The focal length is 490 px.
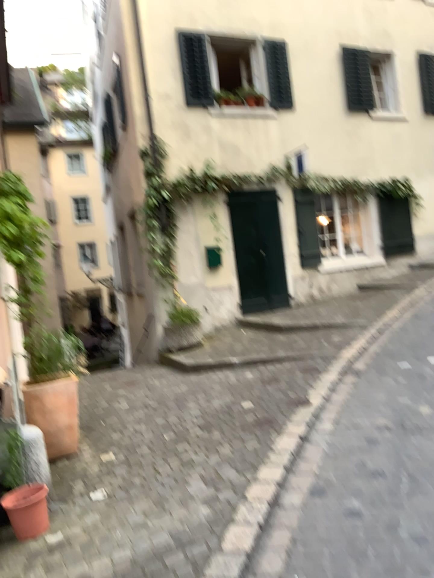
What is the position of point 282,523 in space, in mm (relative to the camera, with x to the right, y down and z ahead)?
(334, 1222, 2504)

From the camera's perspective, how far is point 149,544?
2.47m

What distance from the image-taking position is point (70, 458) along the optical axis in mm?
3895

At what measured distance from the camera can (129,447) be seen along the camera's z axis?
12.9 feet

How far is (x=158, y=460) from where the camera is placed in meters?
3.53

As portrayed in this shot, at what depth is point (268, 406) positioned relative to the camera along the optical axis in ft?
13.8

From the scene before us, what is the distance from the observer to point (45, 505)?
287 centimetres

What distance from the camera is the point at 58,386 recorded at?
154 inches

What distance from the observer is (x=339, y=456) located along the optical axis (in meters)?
3.15

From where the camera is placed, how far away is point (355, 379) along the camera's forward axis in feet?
15.0

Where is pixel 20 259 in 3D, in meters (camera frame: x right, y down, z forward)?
(-1.64, -0.23, 4.03)

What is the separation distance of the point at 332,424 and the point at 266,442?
548 millimetres

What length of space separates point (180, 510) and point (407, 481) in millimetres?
1284

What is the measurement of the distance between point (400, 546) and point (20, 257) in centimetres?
337

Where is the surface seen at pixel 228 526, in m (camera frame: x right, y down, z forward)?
(0.05, 1.23, 2.49)
